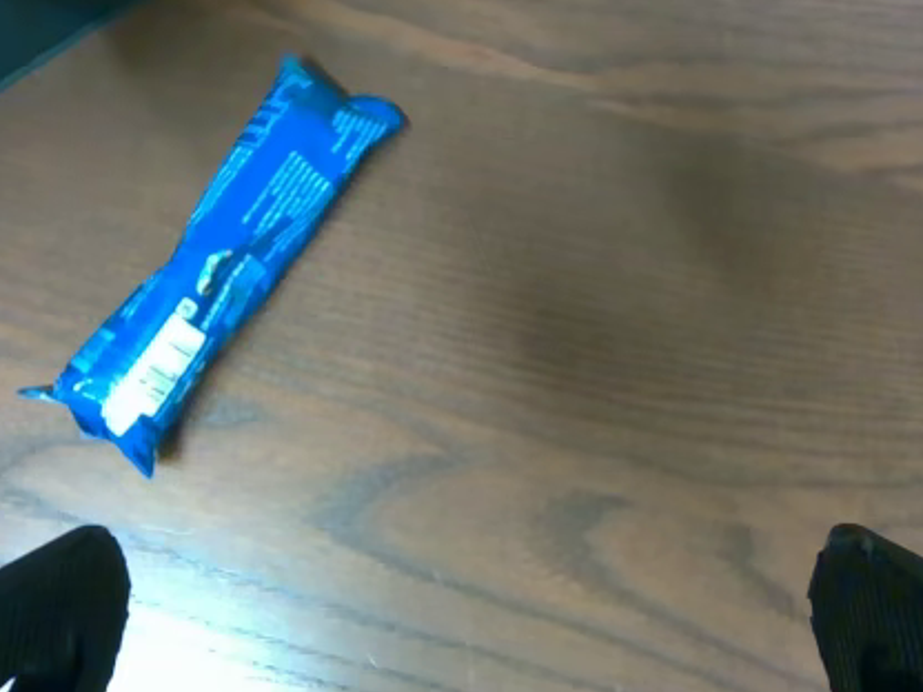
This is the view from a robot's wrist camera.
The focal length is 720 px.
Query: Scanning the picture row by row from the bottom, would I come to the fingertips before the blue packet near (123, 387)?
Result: Yes.
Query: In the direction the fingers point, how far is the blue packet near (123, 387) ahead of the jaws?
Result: 160 millimeters.
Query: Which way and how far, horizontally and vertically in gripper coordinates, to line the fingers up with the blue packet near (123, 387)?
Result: Left by 126 millimeters / down by 62 millimeters.
